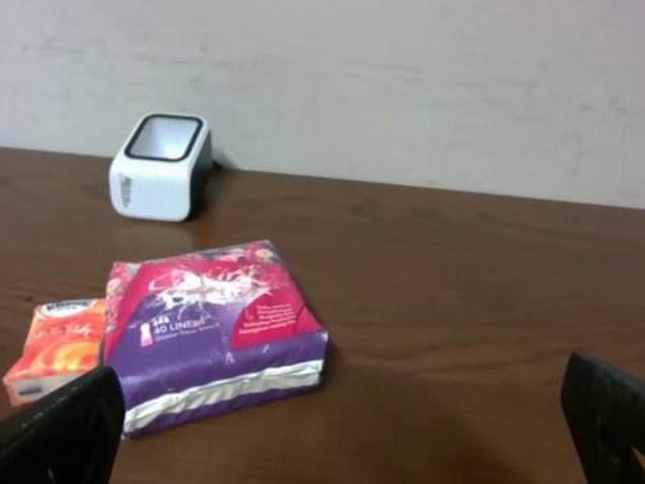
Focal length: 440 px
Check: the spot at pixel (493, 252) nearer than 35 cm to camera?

no

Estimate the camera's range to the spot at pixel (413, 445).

27.0 cm, roughly.

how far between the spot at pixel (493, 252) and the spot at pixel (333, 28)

That's roughly 32.0 cm.

